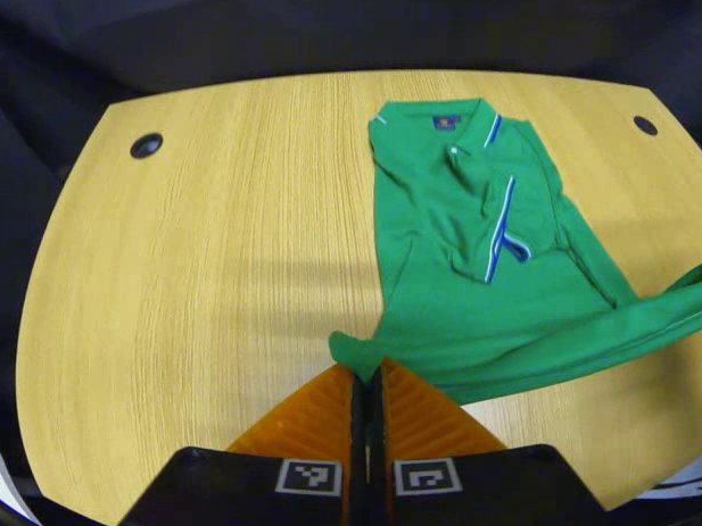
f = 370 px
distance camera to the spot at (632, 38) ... 14.5 inches
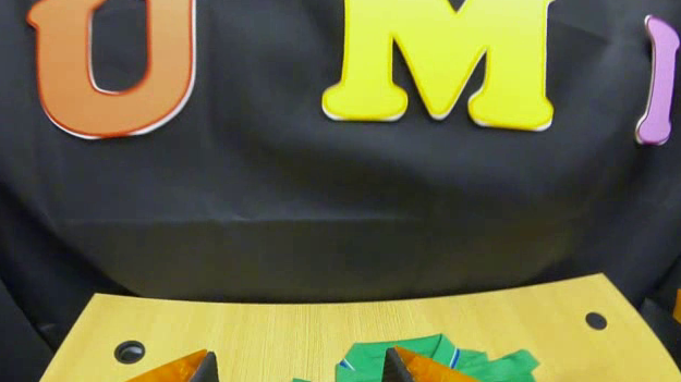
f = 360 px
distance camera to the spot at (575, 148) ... 19.9 inches
